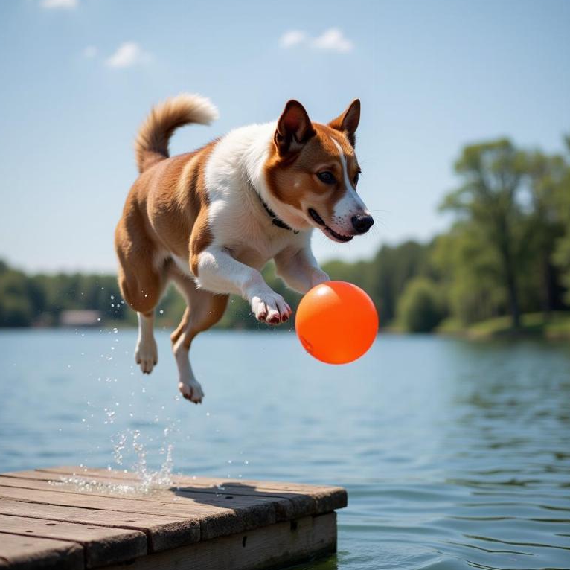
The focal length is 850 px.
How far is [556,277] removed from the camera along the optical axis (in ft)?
214

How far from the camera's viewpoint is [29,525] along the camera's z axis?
4.30 m

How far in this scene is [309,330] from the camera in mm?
4854

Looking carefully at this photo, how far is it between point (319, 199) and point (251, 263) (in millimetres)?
830

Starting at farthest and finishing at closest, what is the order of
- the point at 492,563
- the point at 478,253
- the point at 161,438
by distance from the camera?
the point at 478,253, the point at 161,438, the point at 492,563

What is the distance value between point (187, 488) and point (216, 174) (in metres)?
2.15

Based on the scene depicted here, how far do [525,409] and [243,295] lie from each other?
491 inches

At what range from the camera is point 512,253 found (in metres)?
54.2

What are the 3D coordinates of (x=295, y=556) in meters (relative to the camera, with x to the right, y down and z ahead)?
(0.07, 1.75, 5.46)

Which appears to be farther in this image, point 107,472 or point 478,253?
point 478,253

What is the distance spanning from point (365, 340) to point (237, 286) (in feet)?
2.72

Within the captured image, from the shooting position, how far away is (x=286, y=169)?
16.5ft

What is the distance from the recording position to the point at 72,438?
13387 millimetres

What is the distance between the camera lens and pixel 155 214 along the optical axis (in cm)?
603

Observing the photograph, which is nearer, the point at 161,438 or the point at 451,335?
the point at 161,438

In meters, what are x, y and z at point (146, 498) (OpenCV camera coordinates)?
(-0.86, 1.33, 5.30)

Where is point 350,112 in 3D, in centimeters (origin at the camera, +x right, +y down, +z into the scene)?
(42, -111, 546)

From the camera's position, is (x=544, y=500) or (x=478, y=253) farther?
(x=478, y=253)

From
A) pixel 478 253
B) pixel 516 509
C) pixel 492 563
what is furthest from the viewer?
pixel 478 253

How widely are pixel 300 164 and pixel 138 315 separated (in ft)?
8.15

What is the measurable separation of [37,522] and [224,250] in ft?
6.32

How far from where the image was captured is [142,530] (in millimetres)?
4215

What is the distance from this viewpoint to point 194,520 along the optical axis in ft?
14.9
